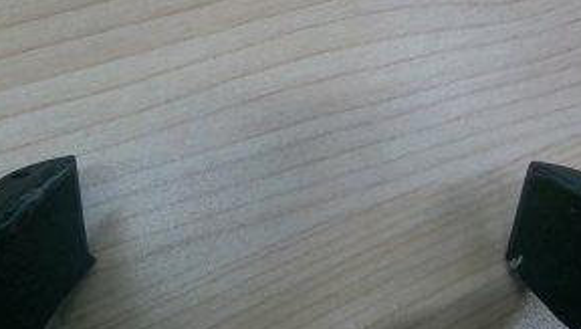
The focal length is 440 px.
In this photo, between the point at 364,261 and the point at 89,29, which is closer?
the point at 364,261

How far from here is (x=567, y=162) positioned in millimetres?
104

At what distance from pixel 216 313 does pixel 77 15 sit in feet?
0.30

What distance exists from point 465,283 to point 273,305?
4.0 centimetres

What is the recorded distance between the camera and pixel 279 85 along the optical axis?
0.378ft

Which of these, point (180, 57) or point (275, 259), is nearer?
point (275, 259)

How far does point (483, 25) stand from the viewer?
0.415 ft

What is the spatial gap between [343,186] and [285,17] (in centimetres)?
5.3

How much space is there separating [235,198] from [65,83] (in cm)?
5.6

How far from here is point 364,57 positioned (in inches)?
4.74

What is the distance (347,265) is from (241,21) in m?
0.07

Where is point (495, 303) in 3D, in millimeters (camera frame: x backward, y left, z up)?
(-92, -41, -28)

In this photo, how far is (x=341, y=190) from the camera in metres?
0.10

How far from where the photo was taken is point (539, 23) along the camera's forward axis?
128 mm

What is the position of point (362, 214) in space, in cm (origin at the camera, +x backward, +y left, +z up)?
(-10.1, -1.6, -1.1)

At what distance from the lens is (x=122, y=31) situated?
118 millimetres

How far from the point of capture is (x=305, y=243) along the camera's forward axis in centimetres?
9.8

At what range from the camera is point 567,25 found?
0.13 m

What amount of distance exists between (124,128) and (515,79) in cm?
10.2

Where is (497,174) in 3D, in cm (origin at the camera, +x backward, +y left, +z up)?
(-10.7, -4.8, -0.2)

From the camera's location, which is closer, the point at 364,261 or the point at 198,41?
the point at 364,261
